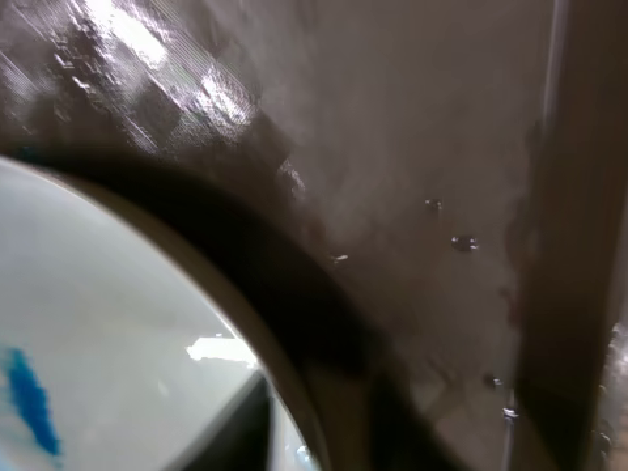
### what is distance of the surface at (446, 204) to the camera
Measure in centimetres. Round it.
Roughly 9 cm from the viewpoint.

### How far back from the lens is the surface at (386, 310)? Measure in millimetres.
98 mm.

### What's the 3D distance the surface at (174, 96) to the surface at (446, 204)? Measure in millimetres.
Roughly 66 mm in a straight line.

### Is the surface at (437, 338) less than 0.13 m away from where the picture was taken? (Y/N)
Y

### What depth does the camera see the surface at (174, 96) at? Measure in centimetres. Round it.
That's 10 cm.

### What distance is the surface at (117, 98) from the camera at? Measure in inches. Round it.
The camera is 4 in from the surface at (117, 98).

